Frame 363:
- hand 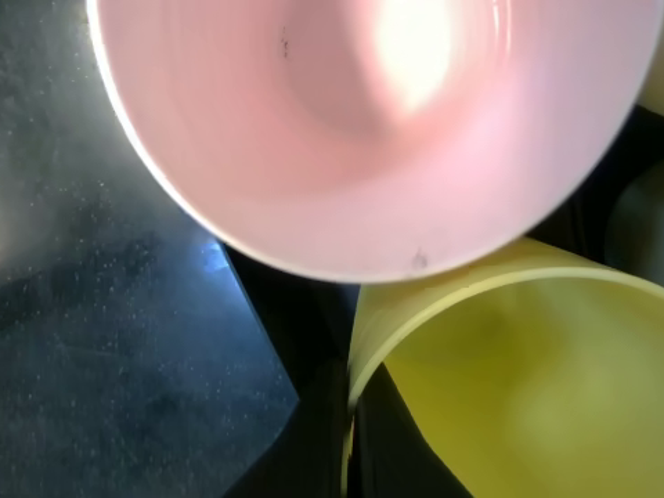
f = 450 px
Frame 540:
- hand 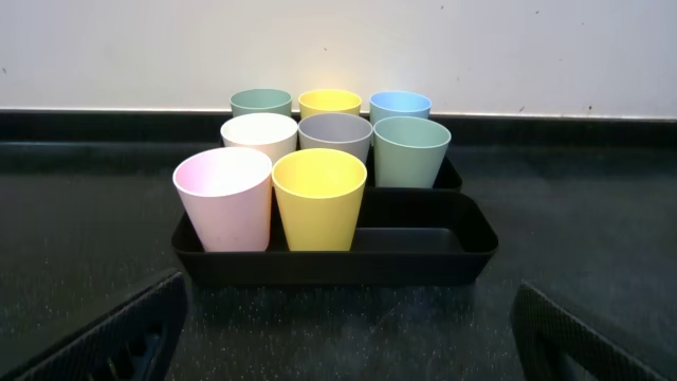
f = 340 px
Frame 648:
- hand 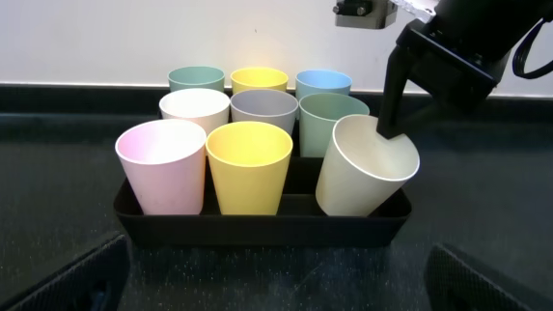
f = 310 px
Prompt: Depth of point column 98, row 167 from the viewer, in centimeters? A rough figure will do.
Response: ~37 centimeters

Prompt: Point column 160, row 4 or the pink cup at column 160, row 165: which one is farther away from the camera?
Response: point column 160, row 4

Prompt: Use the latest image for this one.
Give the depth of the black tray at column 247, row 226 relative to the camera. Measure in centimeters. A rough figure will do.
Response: ~26 centimeters

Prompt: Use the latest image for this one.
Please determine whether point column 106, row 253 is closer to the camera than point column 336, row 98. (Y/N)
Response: Y

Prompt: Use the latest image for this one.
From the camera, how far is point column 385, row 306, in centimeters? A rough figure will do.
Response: ~24 centimeters

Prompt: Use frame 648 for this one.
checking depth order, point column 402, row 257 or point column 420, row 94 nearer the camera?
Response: point column 402, row 257

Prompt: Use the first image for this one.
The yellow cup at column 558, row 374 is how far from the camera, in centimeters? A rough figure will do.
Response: ~14 centimeters

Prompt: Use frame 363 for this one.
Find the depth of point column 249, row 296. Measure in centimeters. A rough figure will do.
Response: ~16 centimeters

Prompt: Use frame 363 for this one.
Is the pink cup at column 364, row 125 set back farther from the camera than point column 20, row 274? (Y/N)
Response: N

